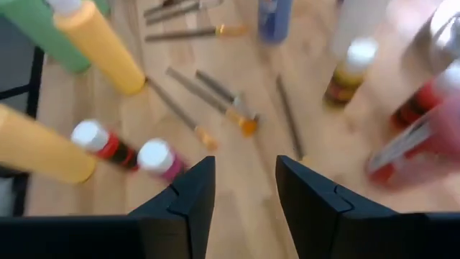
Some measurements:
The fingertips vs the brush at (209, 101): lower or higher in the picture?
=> Lower.
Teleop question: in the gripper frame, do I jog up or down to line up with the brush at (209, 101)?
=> down
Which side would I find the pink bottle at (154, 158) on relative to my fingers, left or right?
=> left
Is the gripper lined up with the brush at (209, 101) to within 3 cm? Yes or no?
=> No.
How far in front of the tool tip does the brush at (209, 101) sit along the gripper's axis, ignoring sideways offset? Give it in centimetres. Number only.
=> 24.1
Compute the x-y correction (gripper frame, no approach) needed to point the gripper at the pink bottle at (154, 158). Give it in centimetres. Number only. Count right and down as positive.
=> [-7.7, 4.4]
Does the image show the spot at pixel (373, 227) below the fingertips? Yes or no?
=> Yes.
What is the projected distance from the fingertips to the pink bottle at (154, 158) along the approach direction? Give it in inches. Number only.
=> 3.6
